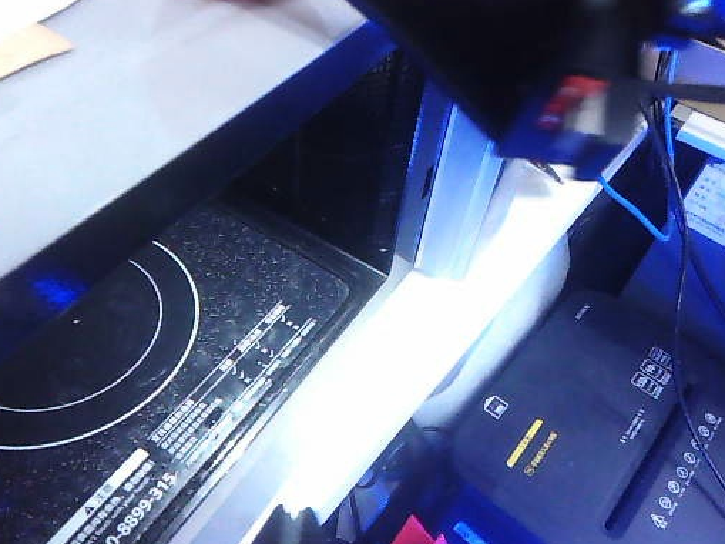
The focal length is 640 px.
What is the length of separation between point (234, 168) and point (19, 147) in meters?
0.056

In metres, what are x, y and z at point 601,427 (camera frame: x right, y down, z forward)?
(0.254, 0.166, 0.696)

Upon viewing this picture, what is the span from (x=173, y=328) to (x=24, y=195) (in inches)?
9.80

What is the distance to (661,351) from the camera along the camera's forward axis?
30.29 inches

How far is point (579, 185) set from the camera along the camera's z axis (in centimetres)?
59.5

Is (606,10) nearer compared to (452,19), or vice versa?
(606,10)

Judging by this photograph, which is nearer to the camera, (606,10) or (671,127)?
(606,10)

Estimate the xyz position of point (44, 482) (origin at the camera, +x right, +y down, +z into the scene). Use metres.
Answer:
(-0.156, 0.103, 0.320)

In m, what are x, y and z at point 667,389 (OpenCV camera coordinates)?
(0.342, 0.132, 0.736)

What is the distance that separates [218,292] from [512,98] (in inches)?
10.85

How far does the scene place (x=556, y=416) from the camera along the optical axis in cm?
69.8

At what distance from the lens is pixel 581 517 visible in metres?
0.634

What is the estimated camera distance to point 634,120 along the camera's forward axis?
14.4cm

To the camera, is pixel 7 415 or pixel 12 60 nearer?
pixel 12 60

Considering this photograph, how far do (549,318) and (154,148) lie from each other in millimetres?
688

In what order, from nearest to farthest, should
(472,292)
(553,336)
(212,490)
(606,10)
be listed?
(606,10)
(212,490)
(472,292)
(553,336)

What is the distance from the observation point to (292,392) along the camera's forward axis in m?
0.374

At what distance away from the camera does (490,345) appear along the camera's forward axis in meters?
0.725

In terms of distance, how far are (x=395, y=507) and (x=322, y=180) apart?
54.1cm

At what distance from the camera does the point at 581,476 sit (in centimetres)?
66.0

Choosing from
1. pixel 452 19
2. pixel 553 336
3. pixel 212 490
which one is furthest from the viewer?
pixel 553 336

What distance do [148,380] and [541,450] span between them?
0.451 meters

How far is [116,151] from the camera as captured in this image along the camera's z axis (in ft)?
0.520
